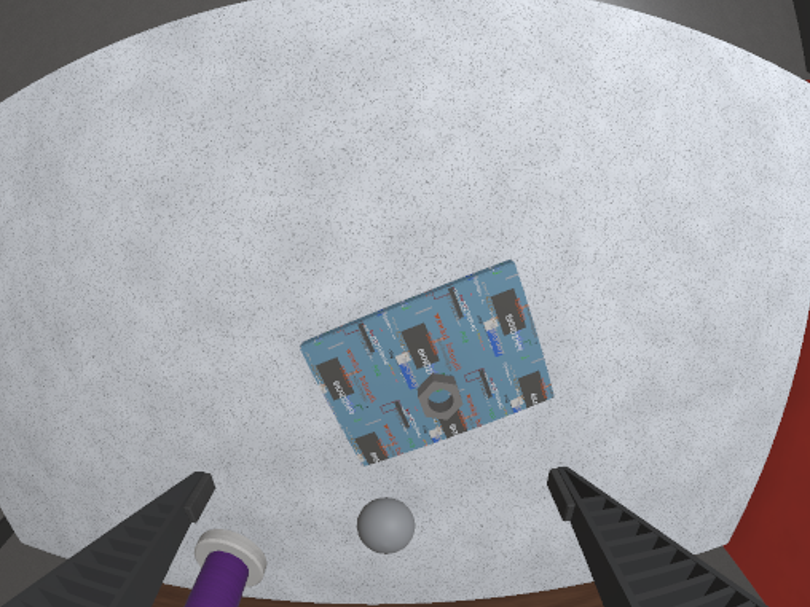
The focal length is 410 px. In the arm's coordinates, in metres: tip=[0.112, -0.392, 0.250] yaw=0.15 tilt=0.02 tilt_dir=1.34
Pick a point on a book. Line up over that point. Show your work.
Book: at (423, 343)
Where the gripper would land: (391, 299)
Error right in the image ≈ 0.024 m
Error up in the image ≈ -0.033 m
Image right, in the arm's axes = (cos(yaw), sin(yaw)) = (cos(0.15), sin(0.15)) = (0.989, 0.149)
Image up, in the arm's axes = (-sin(yaw), cos(yaw)) = (-0.149, 0.989)
Move = error right × image right + error up × image up = 0.024 × (0.989, 0.149) + (-0.033) × (-0.149, 0.989) = (0.029, -0.029) m
New position = tip + move = (0.112, -0.392) + (0.029, -0.029) = (0.141, -0.421) m
Length of the move = √(0.029² + (-0.029)²) = 0.041 m
Already lined up (within 0.02 m)? 0.041 ≥ 0.02, so no
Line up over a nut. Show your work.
Nut: at (442, 407)
Where the gripper would land: (391, 299)
Error right in the image ≈ 0.040 m
Error up in the image ≈ -0.086 m
Image right, in the arm's axes = (cos(yaw), sin(yaw)) = (cos(0.15), sin(0.15)) = (0.989, 0.149)
Image up, in the arm's axes = (-sin(yaw), cos(yaw)) = (-0.149, 0.989)
Move = error right × image right + error up × image up = 0.040 × (0.989, 0.149) + (-0.086) × (-0.149, 0.989) = (0.052, -0.079) m
New position = tip + move = (0.112, -0.392) + (0.052, -0.079) = (0.164, -0.471) m
Length of the move = √(0.052² + (-0.079)²) = 0.095 m
Already lined up (within 0.02 m)? 0.095 ≥ 0.02, so no
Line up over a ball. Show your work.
Ball: at (386, 524)
Where the gripper would land: (391, 299)
Error right in the image ≈ -0.012 m
Error up in the image ≈ -0.193 m
Image right, in the arm's axes = (cos(yaw), sin(yaw)) = (cos(0.15), sin(0.15)) = (0.989, 0.149)
Image up, in the arm's axes = (-sin(yaw), cos(yaw)) = (-0.149, 0.989)
Move = error right × image right + error up × image up = -0.012 × (0.989, 0.149) + (-0.193) × (-0.149, 0.989) = (0.017, -0.193) m
New position = tip + move = (0.112, -0.392) + (0.017, -0.193) = (0.129, -0.585) m
Length of the move = √(0.017² + (-0.193)²) = 0.194 m
Already lined up (within 0.02 m)? 0.194 ≥ 0.02, so no
